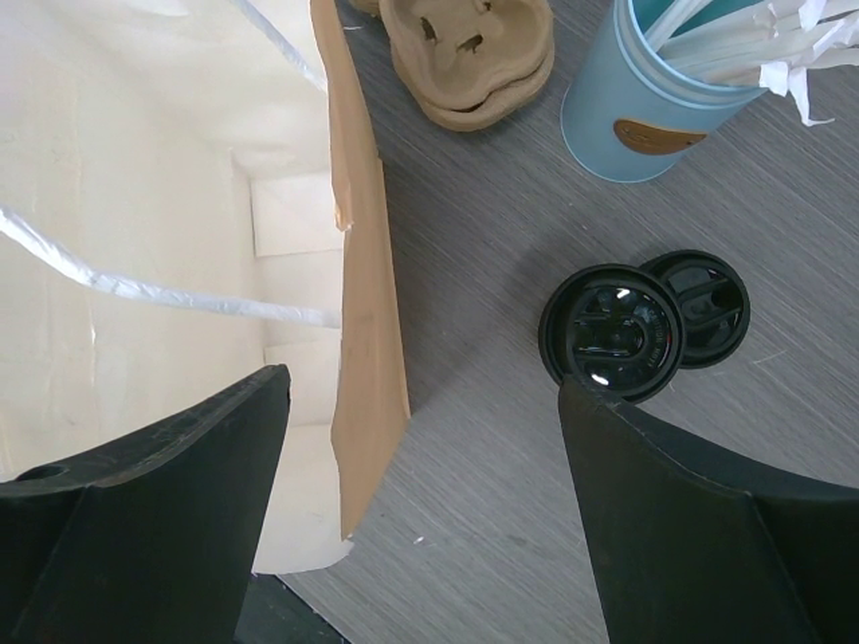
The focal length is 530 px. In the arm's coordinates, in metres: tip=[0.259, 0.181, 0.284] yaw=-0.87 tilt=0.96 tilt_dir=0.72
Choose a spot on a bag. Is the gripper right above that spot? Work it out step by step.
Bag: pixel (189, 146)
Going straight down, the gripper lands at: (435, 374)
Gap right in the picture ≈ -0.152 m
Gap up in the picture ≈ 0.138 m
Picture right, in the arm's axes = (cos(yaw), sin(yaw)) = (cos(-0.87), sin(-0.87)) = (0.645, -0.764)
Picture up, in the arm's axes = (-sin(yaw), cos(yaw)) = (0.764, 0.645)
Move = gap right × picture right + gap up × picture up = -0.152 × (0.645, -0.764) + 0.138 × (0.764, 0.645) = (0.007, 0.205) m
Goal = tip + move = (0.259, 0.181) + (0.007, 0.205) = (0.266, 0.386) m
Distance to move = √(0.007² + 0.205²) = 0.205 m
Lined up (within 0.02 m)? 0.205 ≥ 0.02, so no
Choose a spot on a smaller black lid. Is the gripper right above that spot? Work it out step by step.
Smaller black lid: pixel (712, 294)
Going straight down, the gripper lands at: (435, 374)
Gap right in the picture ≈ 0.199 m
Gap up in the picture ≈ 0.059 m
Picture right, in the arm's axes = (cos(yaw), sin(yaw)) = (cos(-0.87), sin(-0.87)) = (0.645, -0.764)
Picture up, in the arm's axes = (-sin(yaw), cos(yaw)) = (0.764, 0.645)
Move = gap right × picture right + gap up × picture up = 0.199 × (0.645, -0.764) + 0.059 × (0.764, 0.645) = (0.173, -0.114) m
Goal = tip + move = (0.259, 0.181) + (0.173, -0.114) = (0.432, 0.067) m
Distance to move = √(0.173² + (-0.114)²) = 0.207 m
Lined up (within 0.02 m)? 0.207 ≥ 0.02, so no
